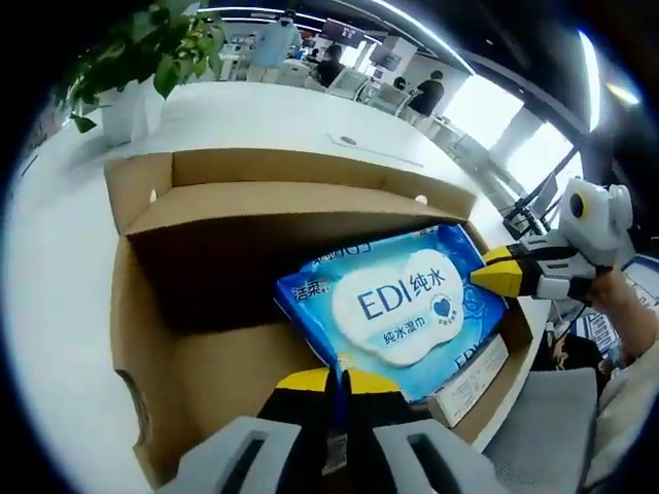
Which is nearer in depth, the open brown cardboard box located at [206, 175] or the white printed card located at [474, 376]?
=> The white printed card is closest.
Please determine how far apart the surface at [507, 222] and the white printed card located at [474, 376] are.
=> The distance is about 79 centimeters.
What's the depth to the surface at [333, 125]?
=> It's roughly 47 centimeters from the lens.
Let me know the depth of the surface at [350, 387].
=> The depth is 9 centimeters.
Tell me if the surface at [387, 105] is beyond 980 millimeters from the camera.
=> Yes
